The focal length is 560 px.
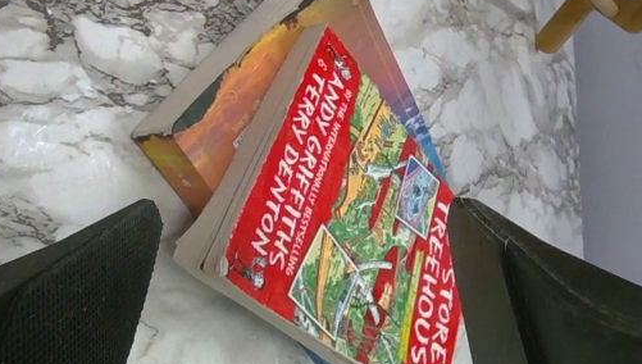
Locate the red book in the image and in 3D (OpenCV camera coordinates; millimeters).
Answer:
[346, 237], at (13, 26, 271)

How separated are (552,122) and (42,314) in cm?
70.0

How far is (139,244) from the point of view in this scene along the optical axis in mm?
135

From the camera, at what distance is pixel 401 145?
31.0 centimetres

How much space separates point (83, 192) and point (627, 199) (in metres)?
0.774

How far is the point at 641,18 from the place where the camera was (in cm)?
57.9

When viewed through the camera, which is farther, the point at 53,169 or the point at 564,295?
the point at 53,169

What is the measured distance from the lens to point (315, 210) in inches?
9.99

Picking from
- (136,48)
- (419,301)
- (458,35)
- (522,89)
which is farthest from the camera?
(522,89)

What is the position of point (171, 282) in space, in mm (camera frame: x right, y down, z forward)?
(-65, 43, 244)

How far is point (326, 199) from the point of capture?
0.260 metres

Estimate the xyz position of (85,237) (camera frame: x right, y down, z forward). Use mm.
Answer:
(-47, 11, 112)

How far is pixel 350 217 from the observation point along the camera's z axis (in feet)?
0.898

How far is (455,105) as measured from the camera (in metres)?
0.471

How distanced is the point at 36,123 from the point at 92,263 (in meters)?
0.115

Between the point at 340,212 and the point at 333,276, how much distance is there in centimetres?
3.0

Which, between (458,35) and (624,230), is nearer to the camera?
(458,35)

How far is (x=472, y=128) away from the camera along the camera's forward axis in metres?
0.499
